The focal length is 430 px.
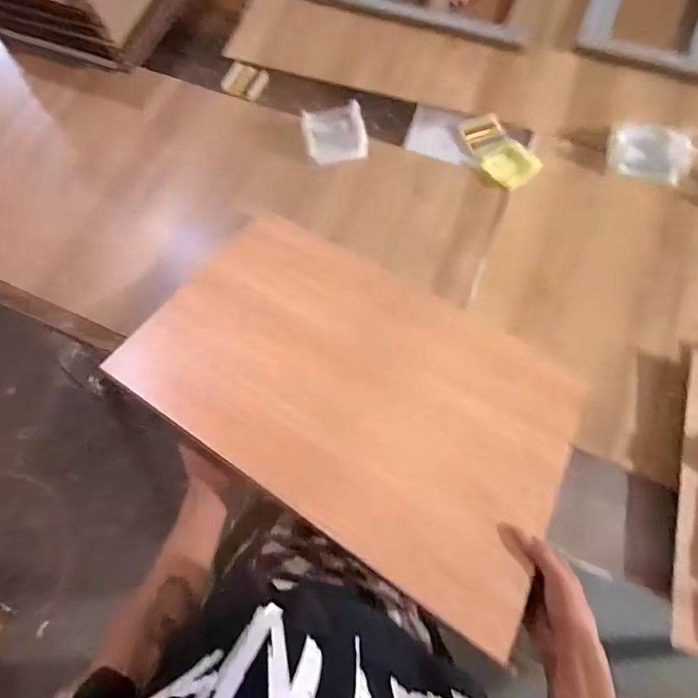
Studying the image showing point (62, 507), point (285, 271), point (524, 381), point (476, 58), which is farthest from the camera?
point (62, 507)

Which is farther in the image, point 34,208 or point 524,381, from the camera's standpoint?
point 34,208

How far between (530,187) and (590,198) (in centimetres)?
9.9

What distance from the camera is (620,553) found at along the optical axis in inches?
24.54

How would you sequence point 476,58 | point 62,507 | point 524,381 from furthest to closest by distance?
point 62,507 → point 476,58 → point 524,381

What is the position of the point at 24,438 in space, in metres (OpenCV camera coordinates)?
(-1.101, 0.298, 1.363)

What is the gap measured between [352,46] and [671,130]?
611mm

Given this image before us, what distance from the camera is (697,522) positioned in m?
0.61

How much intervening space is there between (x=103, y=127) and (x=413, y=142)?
1.937 feet

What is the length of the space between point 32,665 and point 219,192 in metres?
1.42

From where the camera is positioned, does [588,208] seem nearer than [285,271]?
No

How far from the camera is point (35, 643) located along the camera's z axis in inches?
47.50

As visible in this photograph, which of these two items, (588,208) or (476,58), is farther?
(476,58)

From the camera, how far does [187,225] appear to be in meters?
0.71

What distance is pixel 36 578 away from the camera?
1.26 metres

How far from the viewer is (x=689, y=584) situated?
23.48 inches

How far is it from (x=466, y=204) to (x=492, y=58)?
35.7 centimetres

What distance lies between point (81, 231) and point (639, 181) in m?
0.97

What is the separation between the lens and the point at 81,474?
54.45 inches

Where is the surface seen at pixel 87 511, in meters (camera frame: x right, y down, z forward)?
(-0.856, 0.521, 1.355)

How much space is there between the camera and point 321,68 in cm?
83.0

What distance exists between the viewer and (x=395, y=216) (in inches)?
28.69

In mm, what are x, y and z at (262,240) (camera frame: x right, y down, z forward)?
(-143, -179, 663)
